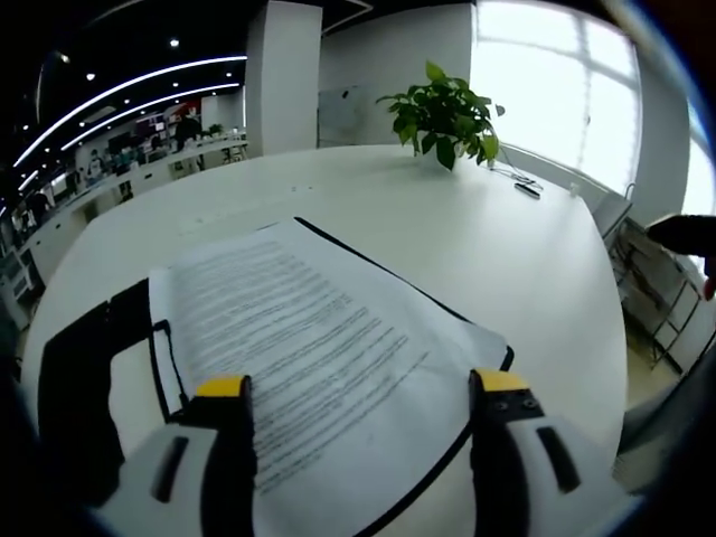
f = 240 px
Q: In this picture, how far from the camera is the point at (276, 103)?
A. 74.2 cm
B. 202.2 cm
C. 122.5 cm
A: B
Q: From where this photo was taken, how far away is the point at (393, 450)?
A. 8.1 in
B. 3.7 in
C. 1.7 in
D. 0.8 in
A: B
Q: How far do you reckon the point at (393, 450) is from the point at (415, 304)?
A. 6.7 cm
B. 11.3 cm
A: B
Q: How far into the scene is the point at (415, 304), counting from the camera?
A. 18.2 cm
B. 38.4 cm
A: A
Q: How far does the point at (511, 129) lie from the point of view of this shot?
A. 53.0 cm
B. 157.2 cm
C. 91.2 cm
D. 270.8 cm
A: B
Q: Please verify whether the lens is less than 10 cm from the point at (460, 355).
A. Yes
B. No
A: B
